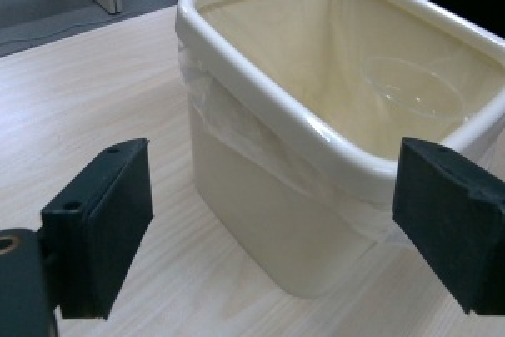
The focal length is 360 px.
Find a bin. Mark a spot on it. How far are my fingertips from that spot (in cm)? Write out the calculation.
Where the fingertips would meet: pixel (277, 161), depth ≈ 11.4 cm
Bin: pixel (334, 65), depth ≈ 31.1 cm
Forward = object depth - fingertip depth = 31.1 - 11.4 = 19.7 cm
Right of the fingertips ≈ 6.5 cm
Down from the fingertips ≈ -6.9 cm
Total distance = √(forward² + right² + down²) = √(19.7² + 6.5² + (-6.9)²) = 21.9 cm
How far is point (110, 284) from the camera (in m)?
0.075
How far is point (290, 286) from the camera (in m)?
0.238
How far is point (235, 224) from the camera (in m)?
0.256
